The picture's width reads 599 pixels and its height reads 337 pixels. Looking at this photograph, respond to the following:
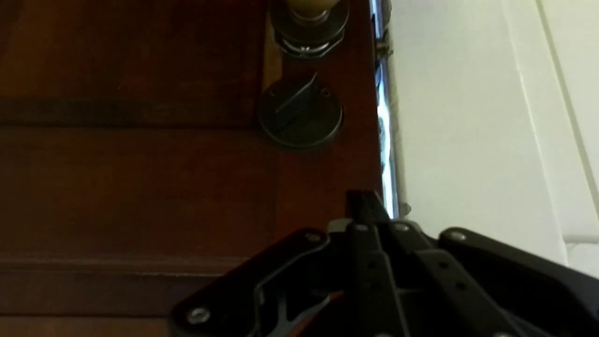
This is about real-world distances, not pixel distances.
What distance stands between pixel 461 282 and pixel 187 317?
7.0 cm

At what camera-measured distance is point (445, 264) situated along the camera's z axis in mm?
98

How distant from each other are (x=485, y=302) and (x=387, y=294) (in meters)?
0.022

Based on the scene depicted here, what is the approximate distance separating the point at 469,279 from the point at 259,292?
0.187ft

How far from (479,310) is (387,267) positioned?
2.5cm

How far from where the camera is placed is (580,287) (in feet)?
0.309

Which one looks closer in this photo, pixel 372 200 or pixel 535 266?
pixel 535 266

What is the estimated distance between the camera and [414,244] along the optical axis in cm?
11.6

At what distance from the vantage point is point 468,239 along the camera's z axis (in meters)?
0.118

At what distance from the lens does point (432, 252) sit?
0.104 metres

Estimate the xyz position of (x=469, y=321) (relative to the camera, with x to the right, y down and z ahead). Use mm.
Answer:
(36, 33, 75)

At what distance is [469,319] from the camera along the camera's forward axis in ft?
0.247

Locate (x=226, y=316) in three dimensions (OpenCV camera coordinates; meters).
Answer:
(-0.019, 0.037, 0.086)

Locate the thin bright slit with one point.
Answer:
(384, 135)

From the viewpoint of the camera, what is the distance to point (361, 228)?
12.7cm

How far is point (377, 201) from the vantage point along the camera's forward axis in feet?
0.504

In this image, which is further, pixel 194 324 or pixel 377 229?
pixel 377 229
